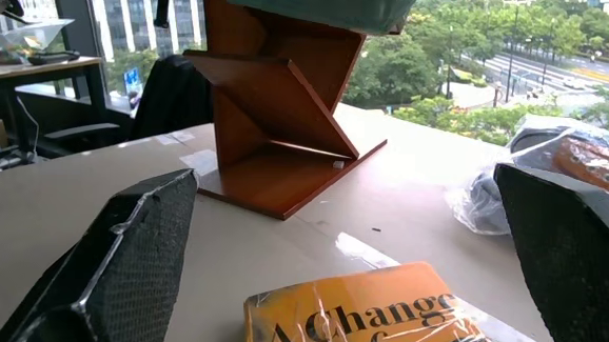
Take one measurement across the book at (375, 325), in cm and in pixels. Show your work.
Actual size ≈ 13.9 cm
Endpoints: (246, 325), (473, 325)
Size in the image = 473 − 246 = 227 px
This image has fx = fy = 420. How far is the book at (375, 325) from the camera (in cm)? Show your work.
Depth = focal length × actual size / size in the image = 420 × 13.9 / 227 = 25.7 cm
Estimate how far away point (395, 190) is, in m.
0.492
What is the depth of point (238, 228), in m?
0.427
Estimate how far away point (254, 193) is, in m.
0.486
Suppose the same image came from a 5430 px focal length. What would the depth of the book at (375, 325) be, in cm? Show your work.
Depth = focal length × actual size / size in the image = 5430 × 13.9 / 227 = 332.5 cm
